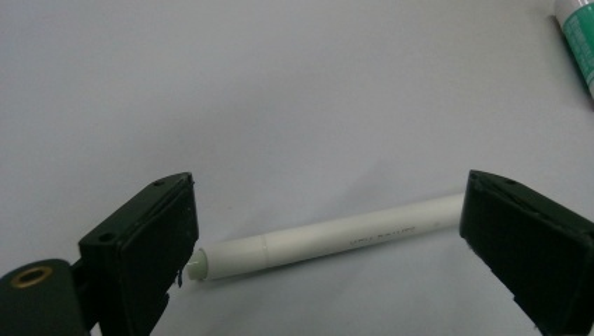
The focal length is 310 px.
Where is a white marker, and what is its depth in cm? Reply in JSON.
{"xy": [236, 256], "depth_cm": 11.3}
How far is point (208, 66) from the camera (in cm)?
17.6
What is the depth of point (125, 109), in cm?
15.7
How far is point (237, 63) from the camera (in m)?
0.18
